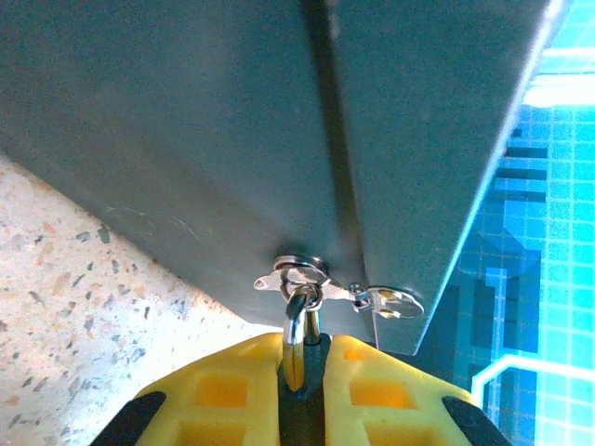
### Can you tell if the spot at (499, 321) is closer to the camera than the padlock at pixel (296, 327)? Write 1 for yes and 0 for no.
0

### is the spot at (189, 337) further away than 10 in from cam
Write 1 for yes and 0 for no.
0

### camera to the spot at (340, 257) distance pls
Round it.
~0.08 m

